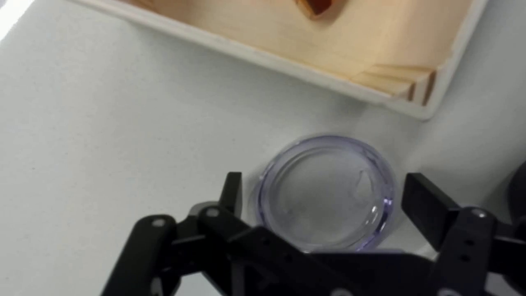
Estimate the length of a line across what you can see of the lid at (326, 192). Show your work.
Physical size: about 8.2 cm
Edges: (254, 195), (395, 191)
Apparent size = sqrt((395 - 254)^2 + (195 - 191)^2) = 141 px
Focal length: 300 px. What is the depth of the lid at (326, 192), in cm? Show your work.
Distance from the camera = focal length * physical size / apparent size = 300 * 8.2 / 141 = 17.4 cm
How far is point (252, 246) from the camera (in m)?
0.089
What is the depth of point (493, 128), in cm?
16.9
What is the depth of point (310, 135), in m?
0.167
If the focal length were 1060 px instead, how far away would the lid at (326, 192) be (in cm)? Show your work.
Distance from the camera = focal length * physical size / apparent size = 1060 * 8.2 / 141 = 61.6 cm
